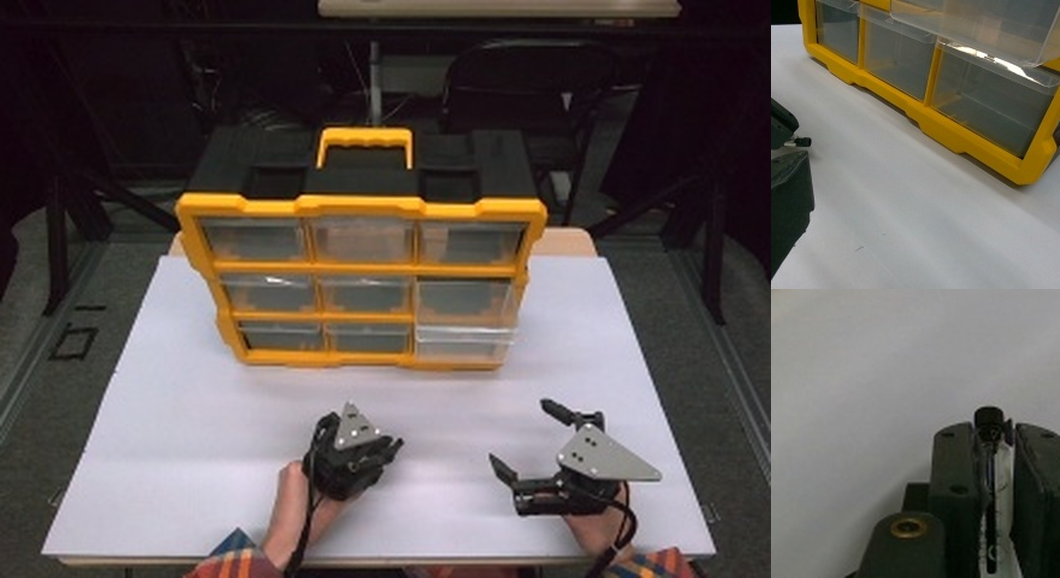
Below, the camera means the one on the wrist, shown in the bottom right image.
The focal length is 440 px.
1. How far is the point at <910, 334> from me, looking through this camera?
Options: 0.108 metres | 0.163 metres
0.163 metres
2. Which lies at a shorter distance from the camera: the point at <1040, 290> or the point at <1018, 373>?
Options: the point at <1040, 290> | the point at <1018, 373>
the point at <1018, 373>
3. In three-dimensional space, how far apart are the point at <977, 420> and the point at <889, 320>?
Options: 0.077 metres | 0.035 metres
0.077 metres
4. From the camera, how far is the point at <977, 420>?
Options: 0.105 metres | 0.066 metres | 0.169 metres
0.105 metres
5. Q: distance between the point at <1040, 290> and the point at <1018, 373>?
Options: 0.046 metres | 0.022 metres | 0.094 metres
0.046 metres
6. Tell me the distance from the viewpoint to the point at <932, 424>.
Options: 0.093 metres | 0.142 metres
0.142 metres
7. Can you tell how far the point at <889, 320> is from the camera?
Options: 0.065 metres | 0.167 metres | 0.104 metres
0.167 metres
